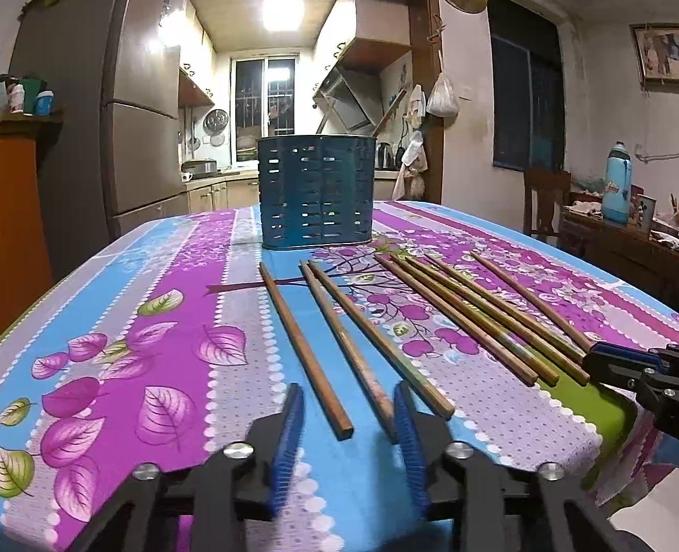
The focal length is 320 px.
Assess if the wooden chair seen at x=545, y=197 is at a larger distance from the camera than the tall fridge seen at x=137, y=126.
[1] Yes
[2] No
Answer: 1
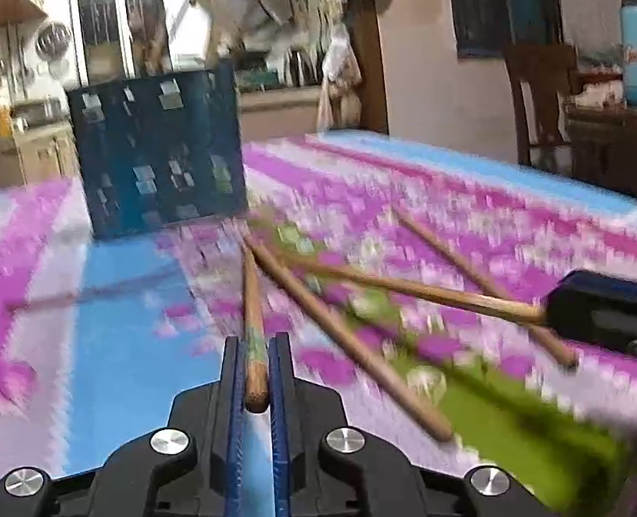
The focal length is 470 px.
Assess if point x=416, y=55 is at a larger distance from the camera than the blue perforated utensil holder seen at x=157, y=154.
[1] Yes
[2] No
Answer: 1
